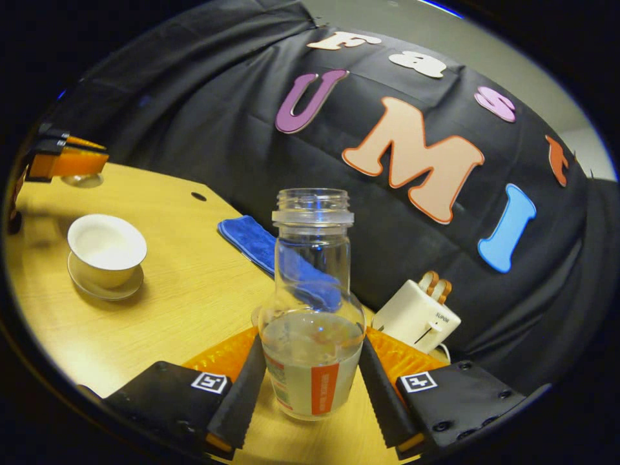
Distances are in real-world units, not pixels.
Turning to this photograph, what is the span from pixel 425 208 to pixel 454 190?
113mm

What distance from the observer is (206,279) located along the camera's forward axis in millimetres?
304

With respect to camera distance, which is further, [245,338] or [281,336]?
[245,338]

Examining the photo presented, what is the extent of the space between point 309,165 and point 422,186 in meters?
0.341

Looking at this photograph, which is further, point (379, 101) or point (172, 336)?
point (379, 101)

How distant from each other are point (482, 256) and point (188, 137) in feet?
4.159

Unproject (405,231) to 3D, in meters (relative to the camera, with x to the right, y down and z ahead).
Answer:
(0.257, -0.004, 0.516)

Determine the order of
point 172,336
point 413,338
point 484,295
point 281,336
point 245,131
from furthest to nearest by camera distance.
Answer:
point 245,131 > point 484,295 > point 413,338 > point 172,336 > point 281,336

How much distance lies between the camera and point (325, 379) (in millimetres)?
84

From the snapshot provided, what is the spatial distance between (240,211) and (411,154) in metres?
0.600

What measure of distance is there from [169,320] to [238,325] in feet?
0.327

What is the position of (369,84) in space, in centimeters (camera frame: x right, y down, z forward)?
(20.5, -59.7, 53.4)

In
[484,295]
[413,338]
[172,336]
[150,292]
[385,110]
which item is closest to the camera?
[172,336]

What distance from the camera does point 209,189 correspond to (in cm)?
76.8

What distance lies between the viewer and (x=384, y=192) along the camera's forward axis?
53.2 centimetres

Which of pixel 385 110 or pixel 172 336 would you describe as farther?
pixel 385 110

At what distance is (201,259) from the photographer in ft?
1.142

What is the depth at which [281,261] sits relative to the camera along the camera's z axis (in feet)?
0.328

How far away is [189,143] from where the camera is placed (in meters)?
0.769

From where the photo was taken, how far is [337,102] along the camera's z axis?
570mm

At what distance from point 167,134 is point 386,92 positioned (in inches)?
39.52

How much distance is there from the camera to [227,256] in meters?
0.413

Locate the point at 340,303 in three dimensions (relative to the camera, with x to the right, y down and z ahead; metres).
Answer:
(0.015, 0.040, 0.097)
